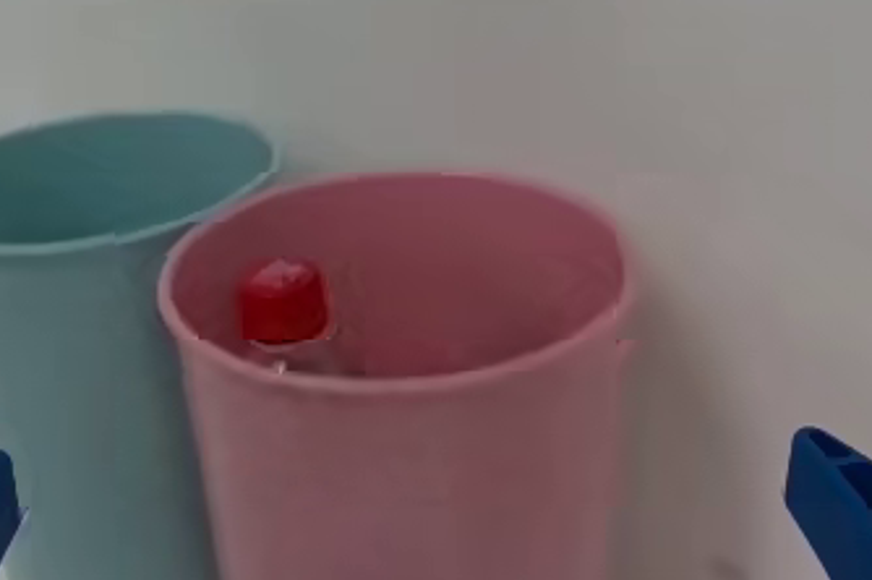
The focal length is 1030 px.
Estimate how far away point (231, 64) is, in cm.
53.7
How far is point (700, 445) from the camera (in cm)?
42.6
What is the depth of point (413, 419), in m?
0.290
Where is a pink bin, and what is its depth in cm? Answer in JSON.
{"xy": [421, 565], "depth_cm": 31.3}
